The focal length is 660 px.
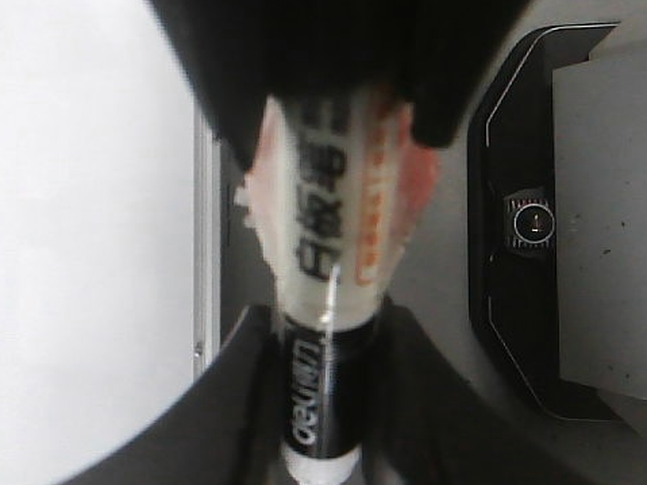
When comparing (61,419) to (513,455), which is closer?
(513,455)

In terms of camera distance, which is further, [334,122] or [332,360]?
[332,360]

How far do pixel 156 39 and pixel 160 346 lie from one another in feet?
0.522

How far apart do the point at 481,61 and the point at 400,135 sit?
0.021 meters

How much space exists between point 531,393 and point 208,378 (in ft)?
2.938

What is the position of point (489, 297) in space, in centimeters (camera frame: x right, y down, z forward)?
(23.2, 7.7, 93.0)

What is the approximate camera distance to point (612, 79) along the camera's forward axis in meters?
0.672

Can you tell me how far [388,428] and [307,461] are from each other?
2.1 cm

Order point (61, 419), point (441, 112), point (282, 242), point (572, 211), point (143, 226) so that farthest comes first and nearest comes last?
point (572, 211) → point (143, 226) → point (61, 419) → point (282, 242) → point (441, 112)

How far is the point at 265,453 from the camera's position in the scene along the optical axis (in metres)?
0.093

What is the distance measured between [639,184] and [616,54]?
0.465 ft

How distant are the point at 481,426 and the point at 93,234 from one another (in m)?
0.269

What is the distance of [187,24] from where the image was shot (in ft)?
0.197

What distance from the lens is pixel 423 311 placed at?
1048 millimetres

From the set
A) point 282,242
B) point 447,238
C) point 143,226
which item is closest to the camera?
point 282,242

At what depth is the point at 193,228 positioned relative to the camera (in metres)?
0.363

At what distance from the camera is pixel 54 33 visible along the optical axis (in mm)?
297

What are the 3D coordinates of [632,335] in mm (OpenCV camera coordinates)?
(300, 90, 650)

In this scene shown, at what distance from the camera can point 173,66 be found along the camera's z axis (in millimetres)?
350

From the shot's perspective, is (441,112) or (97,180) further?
(97,180)

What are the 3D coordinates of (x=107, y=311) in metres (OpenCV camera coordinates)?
(-0.104, 0.033, 0.325)

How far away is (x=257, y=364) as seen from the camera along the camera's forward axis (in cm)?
9.8

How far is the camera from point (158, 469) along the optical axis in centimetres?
7.1
